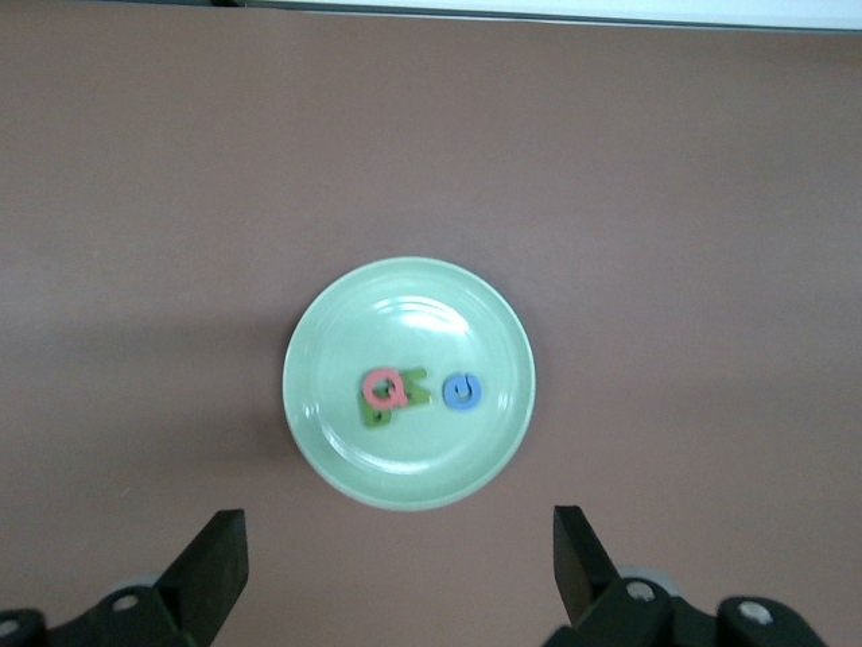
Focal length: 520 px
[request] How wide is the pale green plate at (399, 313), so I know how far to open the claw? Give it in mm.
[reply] I'd say 196 millimeters.
